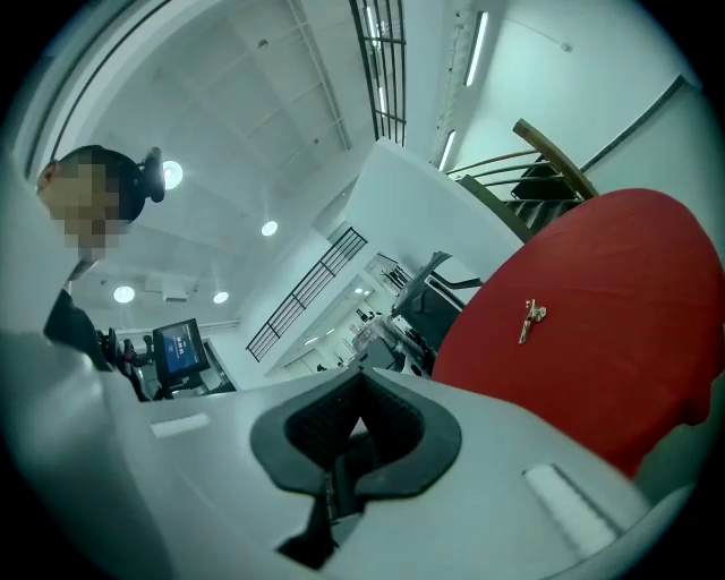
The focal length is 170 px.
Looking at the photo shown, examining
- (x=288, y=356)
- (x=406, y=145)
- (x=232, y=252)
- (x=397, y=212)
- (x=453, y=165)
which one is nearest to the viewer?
(x=397, y=212)

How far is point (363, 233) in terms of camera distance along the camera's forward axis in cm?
467.7

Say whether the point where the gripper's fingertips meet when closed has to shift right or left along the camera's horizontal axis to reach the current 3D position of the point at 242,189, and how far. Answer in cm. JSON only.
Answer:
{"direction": "left", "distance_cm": 328.3}

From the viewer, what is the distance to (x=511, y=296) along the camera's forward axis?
0.57 metres

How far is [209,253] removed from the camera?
160.28 inches

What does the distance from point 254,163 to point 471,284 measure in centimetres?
545.7

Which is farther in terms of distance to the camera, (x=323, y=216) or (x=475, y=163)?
(x=323, y=216)

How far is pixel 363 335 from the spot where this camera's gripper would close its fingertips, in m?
2.02

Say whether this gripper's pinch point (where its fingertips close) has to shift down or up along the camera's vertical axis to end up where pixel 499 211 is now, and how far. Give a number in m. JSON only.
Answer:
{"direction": "up", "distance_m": 0.579}

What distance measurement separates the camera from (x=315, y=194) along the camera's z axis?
17.861ft

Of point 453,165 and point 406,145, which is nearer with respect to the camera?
point 406,145

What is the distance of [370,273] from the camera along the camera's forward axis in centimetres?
525.5

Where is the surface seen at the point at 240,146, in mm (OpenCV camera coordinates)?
(-2988, -3371, 3003)

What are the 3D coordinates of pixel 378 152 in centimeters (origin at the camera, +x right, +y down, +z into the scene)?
(14.5, -115.6, 129.2)

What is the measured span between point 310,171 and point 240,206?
2527mm

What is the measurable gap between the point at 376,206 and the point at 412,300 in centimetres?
167.0

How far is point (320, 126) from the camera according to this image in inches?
156.34

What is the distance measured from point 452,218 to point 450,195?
22.8cm

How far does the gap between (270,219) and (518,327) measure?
6.30 m

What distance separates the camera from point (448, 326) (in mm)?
1205

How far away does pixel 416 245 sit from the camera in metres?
2.37

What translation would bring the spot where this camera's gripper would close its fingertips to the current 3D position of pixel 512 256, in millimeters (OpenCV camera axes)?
(852, -206, 674)

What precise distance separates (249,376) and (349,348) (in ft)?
12.10

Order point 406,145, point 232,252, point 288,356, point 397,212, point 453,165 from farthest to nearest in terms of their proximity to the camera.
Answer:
point 288,356 → point 232,252 → point 453,165 → point 406,145 → point 397,212

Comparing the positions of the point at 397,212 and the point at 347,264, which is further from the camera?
the point at 347,264

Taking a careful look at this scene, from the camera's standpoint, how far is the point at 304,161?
15.003 feet

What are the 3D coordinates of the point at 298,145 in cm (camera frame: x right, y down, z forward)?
(-186.6, -404.1, 404.8)
